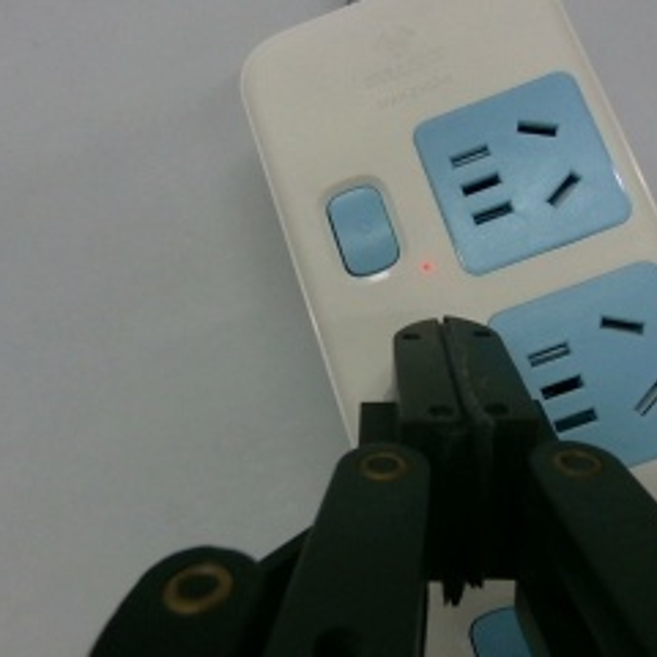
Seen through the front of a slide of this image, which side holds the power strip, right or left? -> right
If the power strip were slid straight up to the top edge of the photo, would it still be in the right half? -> yes
